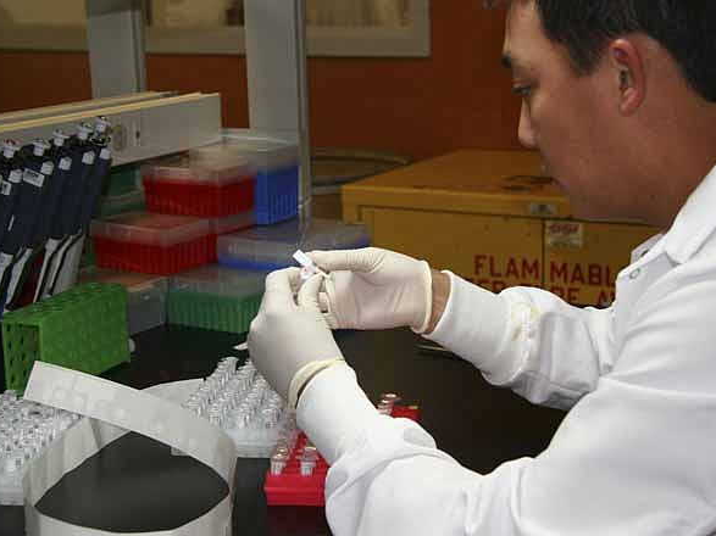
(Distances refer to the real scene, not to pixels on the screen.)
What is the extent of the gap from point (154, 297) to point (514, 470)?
0.98 meters

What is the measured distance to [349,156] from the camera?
11.9 feet

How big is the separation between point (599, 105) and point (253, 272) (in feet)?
2.95

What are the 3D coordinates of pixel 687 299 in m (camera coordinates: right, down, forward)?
(0.27, 0.03, 0.89)

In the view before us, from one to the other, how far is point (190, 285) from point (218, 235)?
4.7 inches

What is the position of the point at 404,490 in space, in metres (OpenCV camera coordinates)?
(0.04, 0.20, 0.99)

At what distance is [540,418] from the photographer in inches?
55.9

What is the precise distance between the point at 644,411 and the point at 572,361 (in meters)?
0.56

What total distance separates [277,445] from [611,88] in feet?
1.78

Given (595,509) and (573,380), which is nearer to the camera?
(595,509)

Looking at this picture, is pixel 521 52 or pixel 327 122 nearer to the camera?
pixel 521 52

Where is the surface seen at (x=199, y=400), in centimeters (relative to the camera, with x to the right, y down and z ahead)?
(-20, 16, 136)

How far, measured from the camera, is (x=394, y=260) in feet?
4.72

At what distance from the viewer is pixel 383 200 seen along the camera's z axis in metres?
2.83

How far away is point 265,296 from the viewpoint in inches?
49.4

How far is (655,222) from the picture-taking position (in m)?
1.15

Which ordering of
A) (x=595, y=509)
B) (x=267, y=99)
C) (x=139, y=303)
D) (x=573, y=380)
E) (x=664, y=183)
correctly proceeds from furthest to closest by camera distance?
(x=267, y=99), (x=139, y=303), (x=573, y=380), (x=664, y=183), (x=595, y=509)

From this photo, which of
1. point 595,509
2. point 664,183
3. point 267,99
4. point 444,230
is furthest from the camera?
point 444,230

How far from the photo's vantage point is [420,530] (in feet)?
3.19

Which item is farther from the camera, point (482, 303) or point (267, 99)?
point (267, 99)

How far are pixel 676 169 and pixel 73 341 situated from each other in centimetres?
86

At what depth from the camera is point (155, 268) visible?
1820 millimetres

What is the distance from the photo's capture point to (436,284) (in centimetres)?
145
